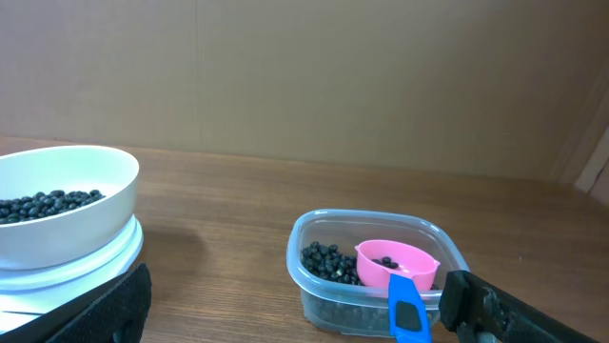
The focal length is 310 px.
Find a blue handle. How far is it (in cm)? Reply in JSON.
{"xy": [409, 323], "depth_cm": 19.2}
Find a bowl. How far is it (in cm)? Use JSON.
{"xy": [45, 242], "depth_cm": 25.2}
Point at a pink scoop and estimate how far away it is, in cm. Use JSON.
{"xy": [413, 255], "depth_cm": 31.6}
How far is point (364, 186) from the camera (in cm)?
55.6
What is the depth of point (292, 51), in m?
0.55
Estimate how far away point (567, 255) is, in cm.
41.7
